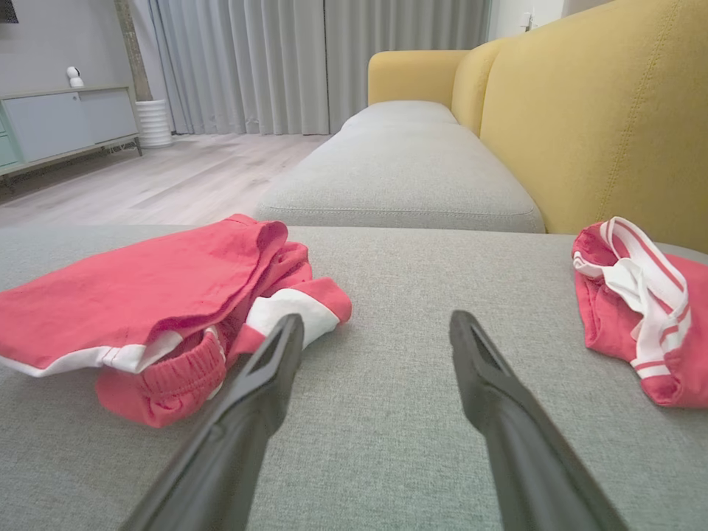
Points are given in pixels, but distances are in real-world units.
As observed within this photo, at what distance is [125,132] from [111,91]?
283 millimetres

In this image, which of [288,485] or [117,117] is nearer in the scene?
[288,485]

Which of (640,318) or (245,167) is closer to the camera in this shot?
(640,318)

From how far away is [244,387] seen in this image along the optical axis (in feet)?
0.262

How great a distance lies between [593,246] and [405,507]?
299 mm

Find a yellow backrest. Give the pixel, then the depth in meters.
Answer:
(636, 125), 0.492 meters

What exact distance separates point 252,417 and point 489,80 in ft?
5.442

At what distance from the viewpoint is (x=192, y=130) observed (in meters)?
4.032

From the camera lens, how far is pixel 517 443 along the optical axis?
0.211ft

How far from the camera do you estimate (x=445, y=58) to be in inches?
103.28

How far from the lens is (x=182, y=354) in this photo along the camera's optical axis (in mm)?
175

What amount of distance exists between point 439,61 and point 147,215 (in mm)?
2160

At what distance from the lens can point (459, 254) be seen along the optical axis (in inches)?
14.84

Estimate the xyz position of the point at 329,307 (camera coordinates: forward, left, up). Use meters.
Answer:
(0.239, 0.016, -0.028)

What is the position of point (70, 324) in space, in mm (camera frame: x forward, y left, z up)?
(210, 162, -34)

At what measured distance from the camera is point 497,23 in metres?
2.815

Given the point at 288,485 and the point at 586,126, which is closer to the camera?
the point at 288,485

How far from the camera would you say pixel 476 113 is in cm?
162.9
